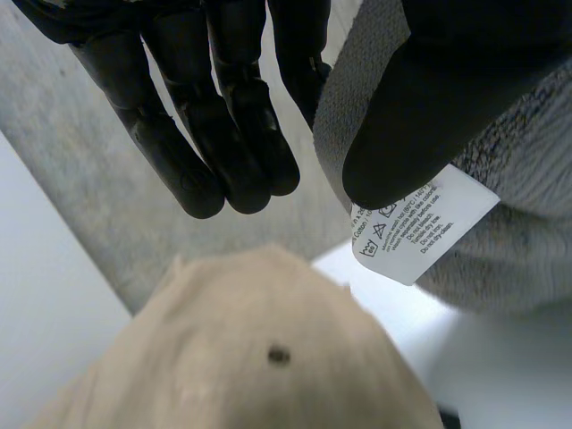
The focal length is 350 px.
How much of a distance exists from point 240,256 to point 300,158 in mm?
238

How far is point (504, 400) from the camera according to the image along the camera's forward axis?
25.2 centimetres

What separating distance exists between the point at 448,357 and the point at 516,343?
5.5cm

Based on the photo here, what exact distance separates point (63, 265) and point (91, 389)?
42.3 centimetres

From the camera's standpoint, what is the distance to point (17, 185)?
52.2cm

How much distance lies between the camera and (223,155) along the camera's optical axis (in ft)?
0.409

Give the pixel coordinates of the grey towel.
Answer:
(509, 232)

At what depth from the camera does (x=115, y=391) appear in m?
0.190

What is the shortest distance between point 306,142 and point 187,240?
0.884ft

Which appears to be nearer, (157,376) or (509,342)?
(157,376)

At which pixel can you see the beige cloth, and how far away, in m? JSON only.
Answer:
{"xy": [241, 357], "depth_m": 0.237}

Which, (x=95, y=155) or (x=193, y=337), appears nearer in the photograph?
(x=193, y=337)

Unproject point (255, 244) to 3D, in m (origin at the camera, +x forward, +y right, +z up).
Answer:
(0.633, -0.057, -0.049)

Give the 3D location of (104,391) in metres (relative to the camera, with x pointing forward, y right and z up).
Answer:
(0.190, -0.100, -0.095)

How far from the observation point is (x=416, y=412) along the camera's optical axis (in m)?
0.205

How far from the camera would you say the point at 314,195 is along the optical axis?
2.086 ft

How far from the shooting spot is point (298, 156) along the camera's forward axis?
61.9 centimetres

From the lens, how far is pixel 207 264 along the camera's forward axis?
38.5 cm

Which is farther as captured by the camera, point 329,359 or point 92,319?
point 92,319
